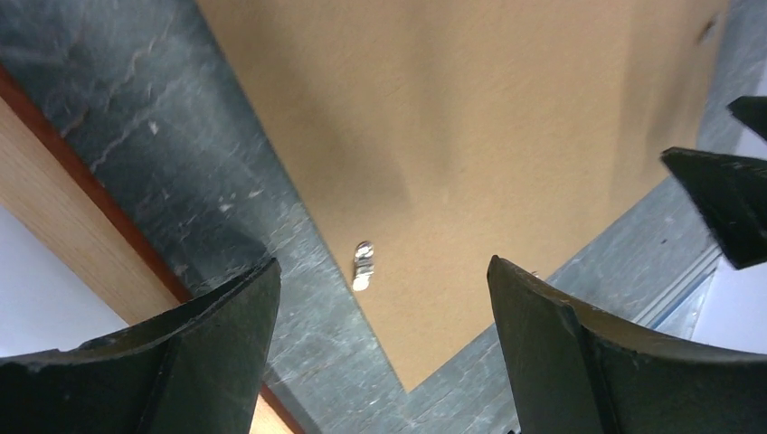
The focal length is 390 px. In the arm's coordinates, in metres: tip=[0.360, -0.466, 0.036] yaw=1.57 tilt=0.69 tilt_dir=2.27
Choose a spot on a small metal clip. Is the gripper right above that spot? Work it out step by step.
Small metal clip: pixel (364, 266)
Going straight down, the gripper lands at: (355, 240)
Offset right in the picture: about 0.004 m
Offset up in the picture: about -0.015 m
Picture right, in the arm's axes = (cos(yaw), sin(yaw)) = (cos(1.57), sin(1.57)) = (0.001, 1.000)
Picture up, in the arm's axes = (-sin(yaw), cos(yaw)) = (-1.000, 0.001)
Move = offset right * picture right + offset up * picture up = 0.004 * (0.001, 1.000) + (-0.015) * (-1.000, 0.001) = (0.015, 0.004) m
Target = tip + move = (0.360, -0.466) + (0.015, 0.004) = (0.375, -0.462) m
Length of the move = sqrt(0.015^2 + 0.004^2) = 0.016 m
Lined up (within 0.02 m)? 0.016 < 0.02, so yes
